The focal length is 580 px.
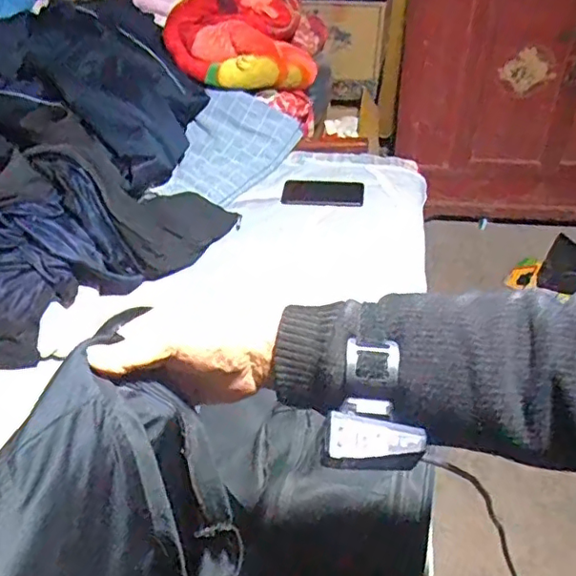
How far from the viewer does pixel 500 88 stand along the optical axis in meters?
1.751

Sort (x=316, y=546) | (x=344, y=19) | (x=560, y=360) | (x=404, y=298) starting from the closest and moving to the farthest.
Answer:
1. (x=560, y=360)
2. (x=404, y=298)
3. (x=316, y=546)
4. (x=344, y=19)

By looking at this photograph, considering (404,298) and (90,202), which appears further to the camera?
(90,202)

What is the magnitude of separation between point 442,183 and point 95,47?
132.3 centimetres

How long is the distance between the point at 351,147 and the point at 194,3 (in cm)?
45.0

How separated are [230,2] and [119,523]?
1.149 metres

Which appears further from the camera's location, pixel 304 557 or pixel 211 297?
pixel 211 297

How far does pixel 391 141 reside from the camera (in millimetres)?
2106

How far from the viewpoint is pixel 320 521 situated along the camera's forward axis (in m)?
0.669

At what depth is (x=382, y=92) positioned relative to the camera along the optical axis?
73.91 inches

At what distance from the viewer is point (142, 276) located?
1.028m

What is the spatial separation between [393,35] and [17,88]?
3.578ft

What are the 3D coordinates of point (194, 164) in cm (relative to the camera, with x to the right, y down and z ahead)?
(-20.2, -26.6, 125.6)

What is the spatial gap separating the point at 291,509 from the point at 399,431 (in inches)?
12.82

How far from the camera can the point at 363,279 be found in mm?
1381

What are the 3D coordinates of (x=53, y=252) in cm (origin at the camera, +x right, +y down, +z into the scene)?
(-37.4, -5.7, 93.0)

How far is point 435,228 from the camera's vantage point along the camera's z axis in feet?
7.318

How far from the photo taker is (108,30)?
1212 mm

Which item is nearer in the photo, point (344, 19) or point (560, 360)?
point (560, 360)

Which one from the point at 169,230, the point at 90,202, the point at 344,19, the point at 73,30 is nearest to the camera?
the point at 90,202

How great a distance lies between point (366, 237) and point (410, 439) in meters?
0.918

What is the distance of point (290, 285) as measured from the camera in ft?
4.508

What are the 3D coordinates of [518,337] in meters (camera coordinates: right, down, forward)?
(0.149, 0.032, 0.381)
